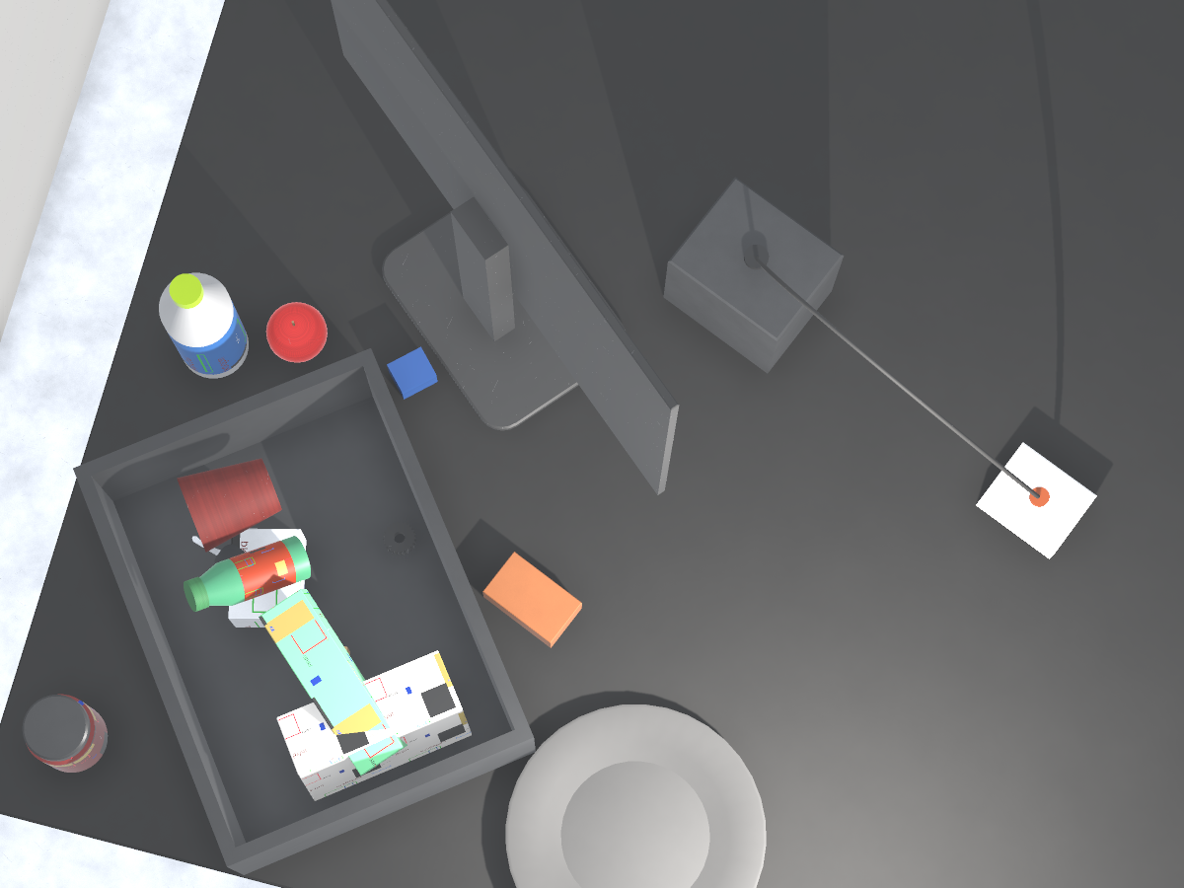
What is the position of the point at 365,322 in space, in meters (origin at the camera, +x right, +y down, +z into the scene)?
(-0.226, -0.122, 2.522)

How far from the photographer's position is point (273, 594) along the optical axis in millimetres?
2399

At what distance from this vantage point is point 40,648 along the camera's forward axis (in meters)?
2.444

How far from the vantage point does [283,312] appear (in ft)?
8.107

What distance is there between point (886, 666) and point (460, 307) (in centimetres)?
54.9

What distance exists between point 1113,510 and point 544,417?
0.567 metres

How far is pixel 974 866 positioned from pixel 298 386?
78.7 cm

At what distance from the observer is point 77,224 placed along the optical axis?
3.172 meters

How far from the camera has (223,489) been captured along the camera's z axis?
2.362 metres

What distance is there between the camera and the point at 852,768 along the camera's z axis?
242.4cm

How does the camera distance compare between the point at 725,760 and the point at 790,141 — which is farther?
the point at 790,141

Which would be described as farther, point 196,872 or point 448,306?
point 196,872

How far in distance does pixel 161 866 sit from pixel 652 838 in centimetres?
82.7

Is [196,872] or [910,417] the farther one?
[196,872]

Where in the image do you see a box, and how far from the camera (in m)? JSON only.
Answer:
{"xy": [407, 712], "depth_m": 2.332}

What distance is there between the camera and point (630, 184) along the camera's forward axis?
255.7 cm

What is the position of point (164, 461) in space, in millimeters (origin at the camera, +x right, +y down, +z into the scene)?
(-409, 16, 2416)

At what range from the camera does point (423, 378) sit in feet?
8.134

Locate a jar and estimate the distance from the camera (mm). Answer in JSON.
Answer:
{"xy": [64, 733], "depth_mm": 2331}
